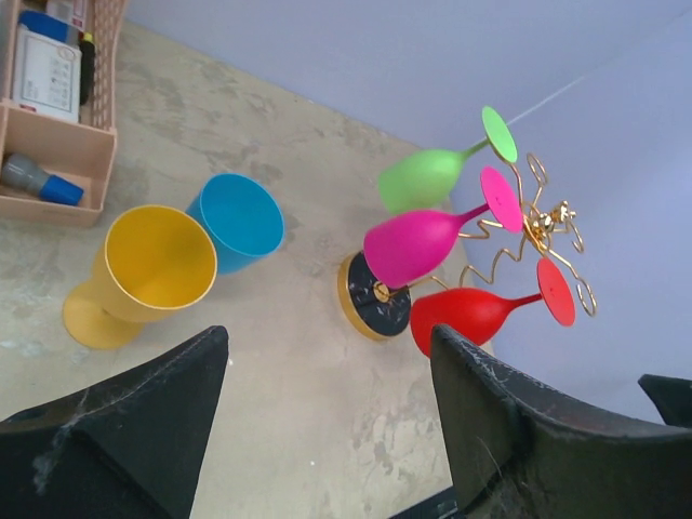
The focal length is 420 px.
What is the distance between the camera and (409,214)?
0.488m

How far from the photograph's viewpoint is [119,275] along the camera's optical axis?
1.242 feet

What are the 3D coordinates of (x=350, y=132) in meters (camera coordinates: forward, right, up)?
(0.841, -0.001, 0.262)

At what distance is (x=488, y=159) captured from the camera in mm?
1017

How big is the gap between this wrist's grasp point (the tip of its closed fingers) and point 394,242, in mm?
346

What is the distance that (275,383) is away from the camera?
0.529 m

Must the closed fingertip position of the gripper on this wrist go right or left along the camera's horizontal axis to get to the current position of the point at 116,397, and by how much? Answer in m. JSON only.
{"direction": "left", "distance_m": 0.039}

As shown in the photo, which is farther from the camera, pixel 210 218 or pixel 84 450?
pixel 210 218

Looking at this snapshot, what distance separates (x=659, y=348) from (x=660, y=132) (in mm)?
394

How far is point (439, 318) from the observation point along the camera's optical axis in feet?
1.628

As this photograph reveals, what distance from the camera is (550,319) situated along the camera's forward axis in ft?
2.866

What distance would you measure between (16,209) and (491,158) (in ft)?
3.037

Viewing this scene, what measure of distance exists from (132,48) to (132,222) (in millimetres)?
371

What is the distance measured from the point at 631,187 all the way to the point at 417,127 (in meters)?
0.445

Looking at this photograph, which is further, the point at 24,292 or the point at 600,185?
the point at 600,185

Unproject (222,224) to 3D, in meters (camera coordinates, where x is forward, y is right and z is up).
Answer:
(0.430, -0.132, 0.040)

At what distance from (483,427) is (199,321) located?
1.472 feet

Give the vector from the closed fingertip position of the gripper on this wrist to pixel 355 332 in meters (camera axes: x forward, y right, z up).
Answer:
(0.506, 0.014, -0.082)

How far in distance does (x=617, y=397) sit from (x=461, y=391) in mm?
844

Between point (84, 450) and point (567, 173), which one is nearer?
point (84, 450)

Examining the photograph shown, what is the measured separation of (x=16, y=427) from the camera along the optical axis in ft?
0.209

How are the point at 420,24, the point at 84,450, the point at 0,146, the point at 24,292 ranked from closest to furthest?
the point at 84,450 → the point at 0,146 → the point at 24,292 → the point at 420,24

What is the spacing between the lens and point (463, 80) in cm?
83.2

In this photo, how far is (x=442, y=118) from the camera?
0.935 meters

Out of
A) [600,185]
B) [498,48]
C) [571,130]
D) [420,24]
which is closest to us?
[420,24]

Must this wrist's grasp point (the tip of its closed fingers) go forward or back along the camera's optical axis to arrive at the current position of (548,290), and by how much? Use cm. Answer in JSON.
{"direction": "forward", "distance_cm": 27.8}

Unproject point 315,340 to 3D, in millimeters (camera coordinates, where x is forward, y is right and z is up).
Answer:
(596, -51, -109)
